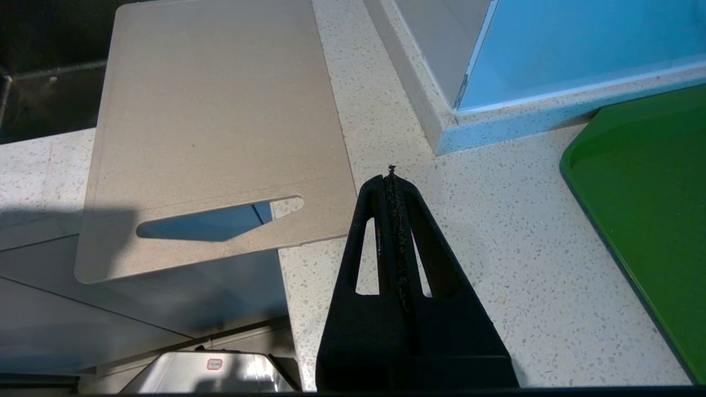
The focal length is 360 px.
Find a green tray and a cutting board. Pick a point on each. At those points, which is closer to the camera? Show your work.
Green tray: pixel (651, 209), depth: about 33.2 cm
Cutting board: pixel (215, 127), depth: about 37.4 cm
Compare the depths: 33.2 < 37.4
Answer: green tray
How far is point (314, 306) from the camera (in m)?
0.29
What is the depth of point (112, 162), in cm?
35.2
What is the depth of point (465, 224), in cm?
32.7
